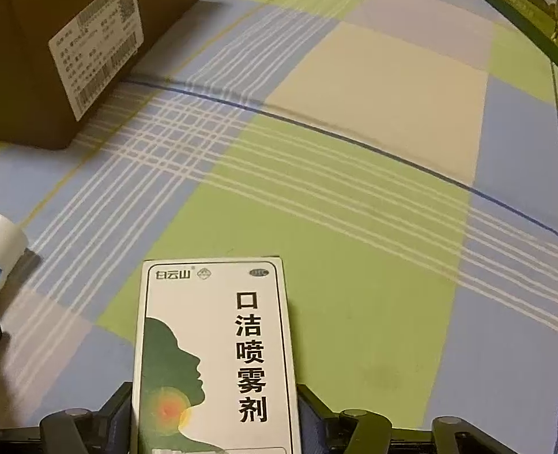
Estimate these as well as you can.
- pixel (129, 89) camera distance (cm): 29
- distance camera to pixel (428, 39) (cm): 38
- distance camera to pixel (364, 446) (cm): 8
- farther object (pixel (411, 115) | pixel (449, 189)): pixel (411, 115)
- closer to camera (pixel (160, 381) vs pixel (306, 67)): pixel (160, 381)
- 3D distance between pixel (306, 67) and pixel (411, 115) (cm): 9
